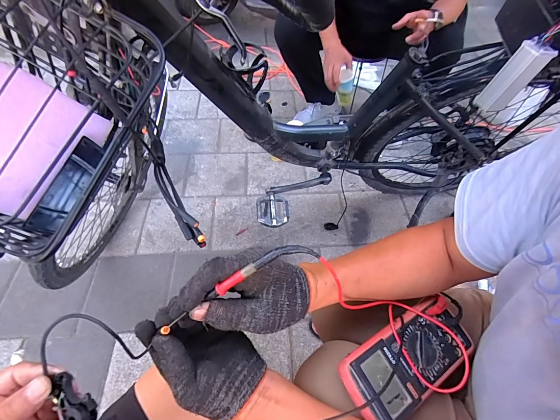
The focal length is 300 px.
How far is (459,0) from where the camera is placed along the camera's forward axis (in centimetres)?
97.8

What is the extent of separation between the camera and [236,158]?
51.55 inches

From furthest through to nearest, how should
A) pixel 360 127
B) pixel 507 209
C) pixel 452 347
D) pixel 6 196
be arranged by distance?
1. pixel 360 127
2. pixel 6 196
3. pixel 452 347
4. pixel 507 209

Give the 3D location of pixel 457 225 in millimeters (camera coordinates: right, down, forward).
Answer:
(217, 19, 361)

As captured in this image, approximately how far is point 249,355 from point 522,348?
10.72 inches

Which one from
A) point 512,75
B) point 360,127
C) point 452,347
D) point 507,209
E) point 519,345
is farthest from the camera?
point 360,127

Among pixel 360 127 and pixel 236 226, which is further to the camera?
pixel 236 226

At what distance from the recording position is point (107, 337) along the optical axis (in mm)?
883

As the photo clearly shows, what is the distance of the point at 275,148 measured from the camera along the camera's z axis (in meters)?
0.82

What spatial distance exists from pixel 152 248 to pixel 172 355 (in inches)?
31.41

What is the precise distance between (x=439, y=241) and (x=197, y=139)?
1.20 metres

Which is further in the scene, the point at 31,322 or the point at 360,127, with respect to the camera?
the point at 31,322

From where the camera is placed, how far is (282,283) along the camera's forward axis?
12.53 inches

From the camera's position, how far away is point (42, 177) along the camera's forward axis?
1.483 ft

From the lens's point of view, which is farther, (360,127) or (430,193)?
(430,193)

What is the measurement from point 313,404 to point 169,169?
111.1 cm

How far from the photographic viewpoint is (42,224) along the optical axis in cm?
46.3

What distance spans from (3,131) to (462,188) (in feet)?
2.00

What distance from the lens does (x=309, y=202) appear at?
116.9 cm

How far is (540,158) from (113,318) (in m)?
1.03

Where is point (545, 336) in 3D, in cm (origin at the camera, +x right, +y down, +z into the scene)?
(21.3, 10.1, 23.4)

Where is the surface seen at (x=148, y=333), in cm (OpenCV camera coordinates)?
(-14.4, 13.5, 33.4)

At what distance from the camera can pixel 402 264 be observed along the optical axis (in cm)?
38.4
